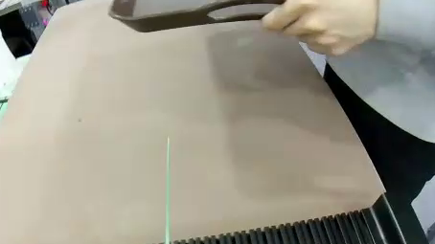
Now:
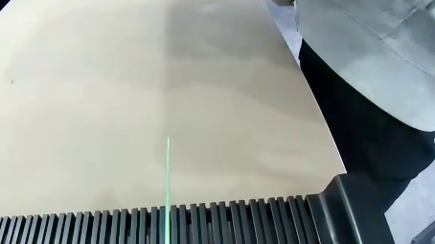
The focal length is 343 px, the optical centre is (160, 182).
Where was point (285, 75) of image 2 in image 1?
[324, 104]
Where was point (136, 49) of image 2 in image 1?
[192, 86]
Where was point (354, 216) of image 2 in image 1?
[398, 223]
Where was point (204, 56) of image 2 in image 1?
[254, 92]
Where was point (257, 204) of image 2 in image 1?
[326, 219]
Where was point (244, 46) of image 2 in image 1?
[286, 79]
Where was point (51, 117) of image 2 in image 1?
[131, 154]
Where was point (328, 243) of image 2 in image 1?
out of view
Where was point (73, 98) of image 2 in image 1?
[147, 135]
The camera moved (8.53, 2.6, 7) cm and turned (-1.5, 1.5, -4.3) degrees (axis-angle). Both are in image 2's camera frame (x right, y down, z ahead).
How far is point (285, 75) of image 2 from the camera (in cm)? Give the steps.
In image 1: (324, 104)
Lens distortion: too large to triangulate
Depth by eye ≈ 39.6 cm
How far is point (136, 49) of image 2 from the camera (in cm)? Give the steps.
In image 1: (192, 86)
Lens distortion: too large to triangulate
Depth by eye ≈ 47.4 cm
